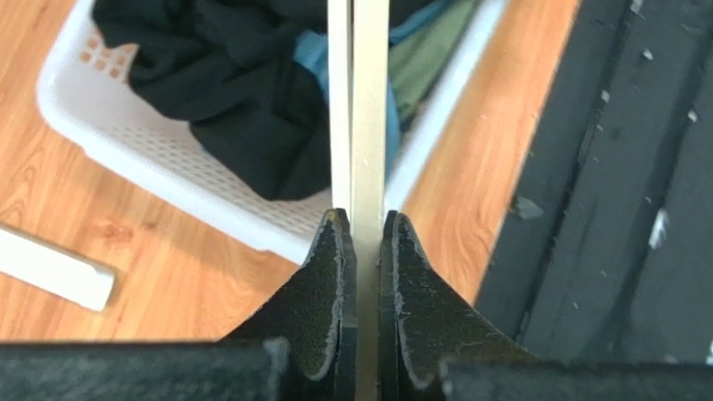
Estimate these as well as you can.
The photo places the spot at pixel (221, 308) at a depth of 490 millimeters.
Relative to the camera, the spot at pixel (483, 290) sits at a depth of 459 millimeters.
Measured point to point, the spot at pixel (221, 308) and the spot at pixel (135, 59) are 196 millimeters apart.
